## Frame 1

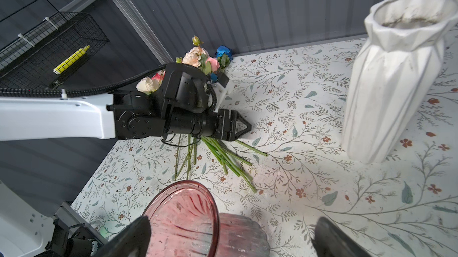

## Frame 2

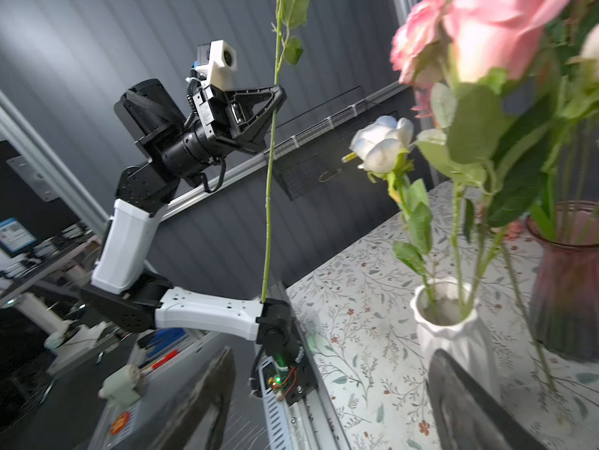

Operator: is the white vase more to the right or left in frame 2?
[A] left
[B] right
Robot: [B] right
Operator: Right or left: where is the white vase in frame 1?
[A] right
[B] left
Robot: [A] right
